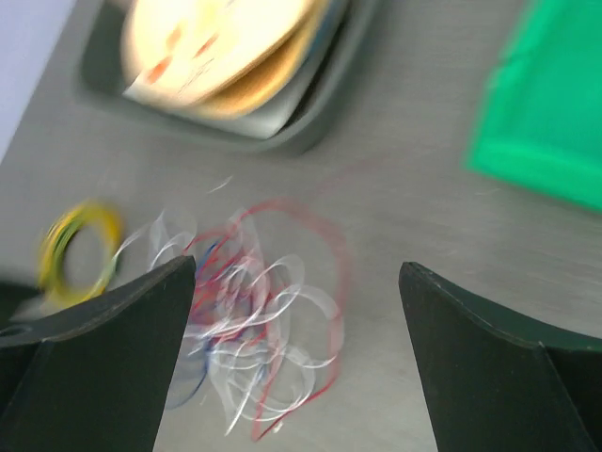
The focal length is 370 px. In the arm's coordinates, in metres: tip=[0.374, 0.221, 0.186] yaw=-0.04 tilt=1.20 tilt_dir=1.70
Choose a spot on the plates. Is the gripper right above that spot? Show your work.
Plates: at (212, 47)
Where the gripper would land: (381, 302)
Offset right in the picture ≈ -0.120 m
Offset up in the picture ≈ 0.219 m
Picture right, in the arm's axes = (cos(yaw), sin(yaw)) = (cos(-0.04), sin(-0.04)) = (0.999, -0.040)
Picture up, in the arm's axes = (-sin(yaw), cos(yaw)) = (0.040, 0.999)
Move = offset right · picture right + offset up · picture up = -0.120 · (0.999, -0.040) + 0.219 · (0.040, 0.999) = (-0.111, 0.224) m
Goal = tip + move = (0.374, 0.221) + (-0.111, 0.224) = (0.263, 0.445) m
Distance to move = √((-0.111)² + 0.224²) = 0.250 m
Lined up (within 0.02 m)? 0.250 ≥ 0.02, so no
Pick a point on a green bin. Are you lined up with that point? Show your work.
Green bin: at (550, 104)
Where the gripper would land: (381, 302)
Offset right in the picture ≈ 0.138 m
Offset up in the picture ≈ 0.143 m
Picture right, in the arm's axes = (cos(yaw), sin(yaw)) = (cos(-0.04), sin(-0.04)) = (0.999, -0.040)
Picture up, in the arm's axes = (-sin(yaw), cos(yaw)) = (0.040, 0.999)
Move = offset right · picture right + offset up · picture up = 0.138 · (0.999, -0.040) + 0.143 · (0.040, 0.999) = (0.144, 0.137) m
Goal = tip + move = (0.374, 0.221) + (0.144, 0.137) = (0.518, 0.358) m
Distance to move = √(0.144² + 0.137²) = 0.199 m
Lined up (within 0.02 m)? 0.199 ≥ 0.02, so no
